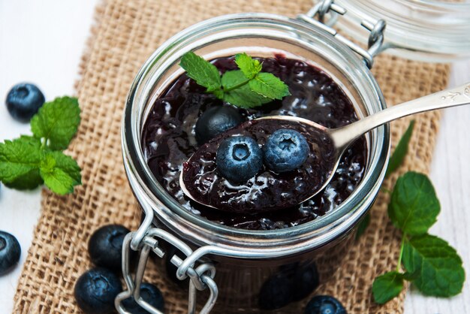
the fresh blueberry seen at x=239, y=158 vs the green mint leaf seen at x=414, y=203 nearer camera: fresh blueberry
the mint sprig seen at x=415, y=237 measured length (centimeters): 6.6
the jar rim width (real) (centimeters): 8.2
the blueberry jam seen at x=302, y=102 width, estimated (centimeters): 7.5
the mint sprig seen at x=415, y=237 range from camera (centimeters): 38.4
